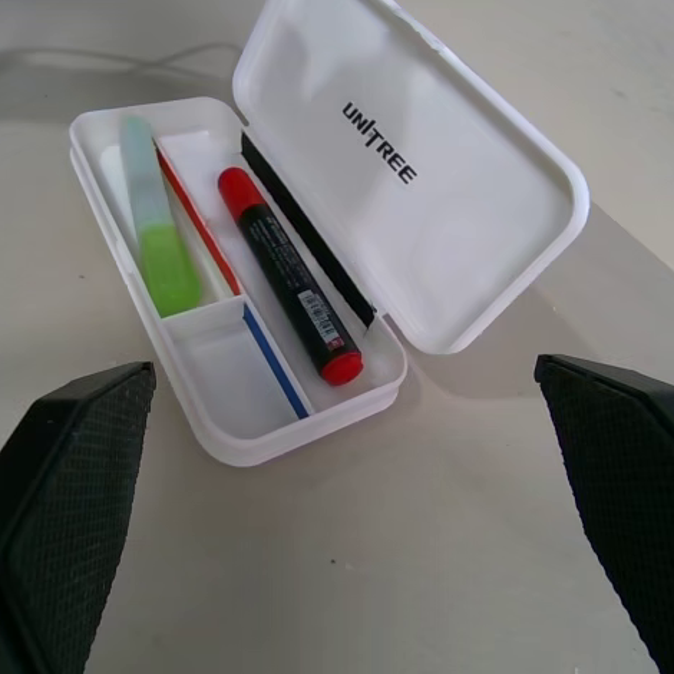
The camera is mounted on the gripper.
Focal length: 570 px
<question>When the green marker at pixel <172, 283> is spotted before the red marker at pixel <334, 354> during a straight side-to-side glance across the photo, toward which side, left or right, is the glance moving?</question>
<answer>right</answer>
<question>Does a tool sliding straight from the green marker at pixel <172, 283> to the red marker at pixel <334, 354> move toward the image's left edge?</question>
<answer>no</answer>
